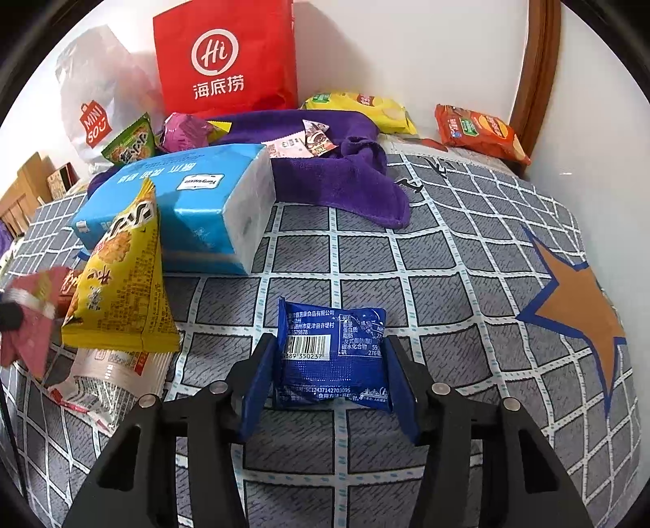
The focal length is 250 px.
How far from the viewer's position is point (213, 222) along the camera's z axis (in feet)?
0.369

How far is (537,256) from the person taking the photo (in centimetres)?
17.1

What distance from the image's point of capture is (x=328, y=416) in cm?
9.9

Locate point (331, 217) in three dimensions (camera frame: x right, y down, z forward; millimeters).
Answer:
(1, -46, 190)

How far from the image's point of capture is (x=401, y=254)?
0.165 m

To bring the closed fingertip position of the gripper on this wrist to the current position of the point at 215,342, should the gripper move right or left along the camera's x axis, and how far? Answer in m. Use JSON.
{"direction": "left", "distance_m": 0.063}

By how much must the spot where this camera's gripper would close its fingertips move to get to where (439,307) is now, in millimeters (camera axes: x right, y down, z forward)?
(63, -18, 8)

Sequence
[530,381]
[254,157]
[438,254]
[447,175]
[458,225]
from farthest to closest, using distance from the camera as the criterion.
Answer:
[447,175]
[458,225]
[438,254]
[254,157]
[530,381]

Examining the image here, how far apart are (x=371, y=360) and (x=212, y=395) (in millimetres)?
66

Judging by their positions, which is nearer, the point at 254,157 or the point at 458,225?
the point at 254,157

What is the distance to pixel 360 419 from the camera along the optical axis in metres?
0.098

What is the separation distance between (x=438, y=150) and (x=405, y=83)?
0.583 ft

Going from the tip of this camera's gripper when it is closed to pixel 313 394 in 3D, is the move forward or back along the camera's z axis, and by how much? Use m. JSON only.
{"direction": "back", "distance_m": 0.031}

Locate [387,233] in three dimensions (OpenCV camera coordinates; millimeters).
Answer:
(42, -31, 180)

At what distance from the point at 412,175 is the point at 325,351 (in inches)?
8.04

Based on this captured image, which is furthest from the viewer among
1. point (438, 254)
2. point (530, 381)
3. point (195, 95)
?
point (195, 95)

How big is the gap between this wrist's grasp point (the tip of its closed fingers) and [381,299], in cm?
3.9

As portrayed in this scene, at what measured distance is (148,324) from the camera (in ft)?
0.322

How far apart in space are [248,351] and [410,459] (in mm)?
94

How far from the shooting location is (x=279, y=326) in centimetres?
11.5

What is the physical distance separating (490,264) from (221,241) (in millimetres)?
181

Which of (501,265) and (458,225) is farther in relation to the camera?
(458,225)

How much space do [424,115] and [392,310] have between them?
453 mm

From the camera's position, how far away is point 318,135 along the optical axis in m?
0.251

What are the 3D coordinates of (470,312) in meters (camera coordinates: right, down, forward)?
(0.084, 0.022, 0.133)

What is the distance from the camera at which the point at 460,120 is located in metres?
0.332

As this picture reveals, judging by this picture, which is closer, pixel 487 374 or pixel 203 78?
pixel 487 374
